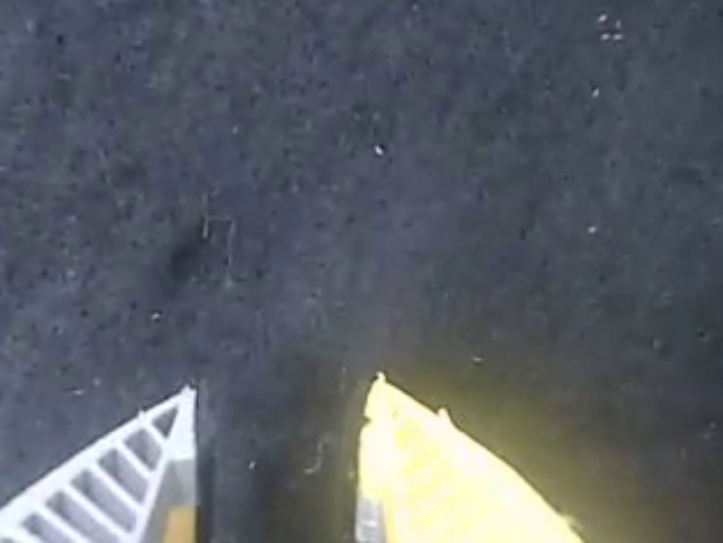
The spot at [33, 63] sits 139mm from the camera.
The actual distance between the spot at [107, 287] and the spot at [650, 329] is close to 72mm.
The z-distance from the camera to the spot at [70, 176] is 139mm.
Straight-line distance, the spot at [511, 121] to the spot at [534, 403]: 37mm.
